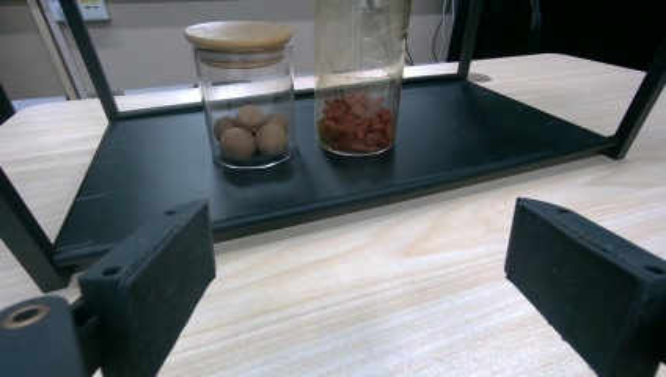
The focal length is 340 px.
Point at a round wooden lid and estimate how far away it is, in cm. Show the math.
Location: (228, 35)
Edges: (186, 36), (291, 36)
Span in the image = 291 - 186 = 105 px
Physical span ~ 6.1 cm
Depth = focal length * physical span / span in the image = 340 * 6.1 / 105 = 19.8 cm
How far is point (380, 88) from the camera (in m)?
0.232
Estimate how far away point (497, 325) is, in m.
0.147
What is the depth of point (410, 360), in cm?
13.4
